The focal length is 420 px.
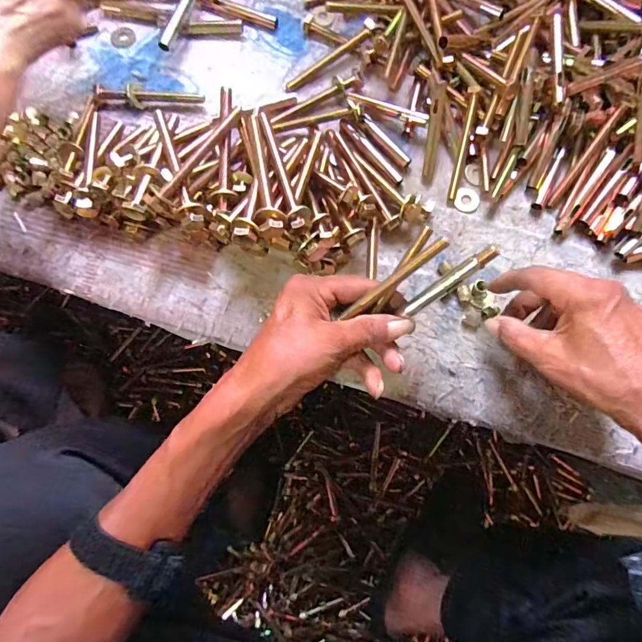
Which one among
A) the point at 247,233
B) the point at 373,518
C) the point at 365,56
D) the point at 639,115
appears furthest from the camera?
the point at 373,518

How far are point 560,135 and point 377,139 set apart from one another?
6.88 inches

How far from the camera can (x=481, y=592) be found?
2.291ft

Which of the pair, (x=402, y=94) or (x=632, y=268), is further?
(x=402, y=94)

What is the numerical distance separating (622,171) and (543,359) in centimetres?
22.1

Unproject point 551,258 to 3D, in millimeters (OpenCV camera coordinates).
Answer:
(216, -58, 383)

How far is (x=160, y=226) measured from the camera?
0.397 meters

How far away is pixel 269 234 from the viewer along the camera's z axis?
316mm

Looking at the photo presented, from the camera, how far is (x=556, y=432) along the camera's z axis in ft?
1.125

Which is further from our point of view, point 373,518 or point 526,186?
point 373,518

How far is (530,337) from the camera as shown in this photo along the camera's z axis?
0.296 meters

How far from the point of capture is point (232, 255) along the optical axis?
39.3cm

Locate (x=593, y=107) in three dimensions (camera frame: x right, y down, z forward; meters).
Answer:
(0.244, -0.191, 0.363)

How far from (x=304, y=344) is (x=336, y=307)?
0.057 metres

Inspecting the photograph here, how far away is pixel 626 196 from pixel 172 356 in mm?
718

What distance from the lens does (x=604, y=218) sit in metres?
0.378

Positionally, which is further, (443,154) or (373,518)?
(373,518)

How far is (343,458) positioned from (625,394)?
1.575 ft

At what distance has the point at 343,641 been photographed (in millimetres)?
684

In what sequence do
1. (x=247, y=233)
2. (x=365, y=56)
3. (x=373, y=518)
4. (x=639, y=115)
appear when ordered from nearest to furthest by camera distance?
1. (x=247, y=233)
2. (x=639, y=115)
3. (x=365, y=56)
4. (x=373, y=518)

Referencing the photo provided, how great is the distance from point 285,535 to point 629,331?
642mm

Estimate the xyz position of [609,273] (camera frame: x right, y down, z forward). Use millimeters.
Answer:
(269, -44, 378)

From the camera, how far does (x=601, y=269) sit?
1.244ft
